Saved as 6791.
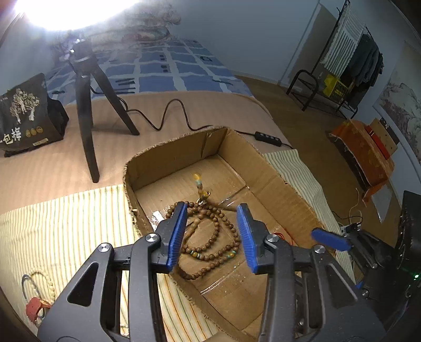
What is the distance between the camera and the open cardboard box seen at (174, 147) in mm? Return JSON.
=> {"result_mm": 204}
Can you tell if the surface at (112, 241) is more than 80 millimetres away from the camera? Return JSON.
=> {"result": true}
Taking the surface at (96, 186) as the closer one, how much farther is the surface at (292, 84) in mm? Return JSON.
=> {"result_mm": 1278}
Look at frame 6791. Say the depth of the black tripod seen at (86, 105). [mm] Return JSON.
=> {"result_mm": 154}
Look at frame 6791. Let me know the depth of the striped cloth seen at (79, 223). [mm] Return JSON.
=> {"result_mm": 155}
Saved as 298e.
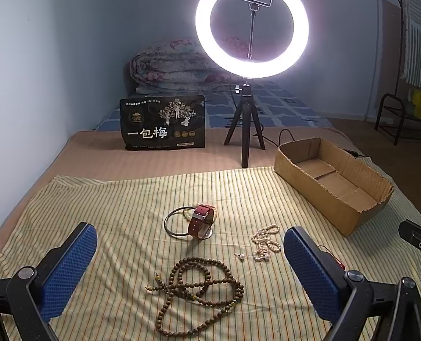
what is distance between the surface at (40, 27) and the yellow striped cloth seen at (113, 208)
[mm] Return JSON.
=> {"result_mm": 552}
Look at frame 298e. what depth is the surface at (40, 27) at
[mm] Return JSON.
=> {"result_mm": 399}
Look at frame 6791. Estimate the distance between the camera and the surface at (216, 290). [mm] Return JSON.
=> {"result_mm": 152}
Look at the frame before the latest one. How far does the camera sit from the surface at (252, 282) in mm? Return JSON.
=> {"result_mm": 164}
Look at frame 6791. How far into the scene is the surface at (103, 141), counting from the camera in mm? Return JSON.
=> {"result_mm": 250}
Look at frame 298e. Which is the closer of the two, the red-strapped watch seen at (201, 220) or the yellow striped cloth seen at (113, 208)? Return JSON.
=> {"result": "red-strapped watch"}
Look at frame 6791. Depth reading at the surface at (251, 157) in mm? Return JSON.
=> {"result_mm": 233}
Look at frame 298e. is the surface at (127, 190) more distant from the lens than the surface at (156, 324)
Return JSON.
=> {"result": true}
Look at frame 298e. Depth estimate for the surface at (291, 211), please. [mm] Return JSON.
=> {"result_mm": 417}
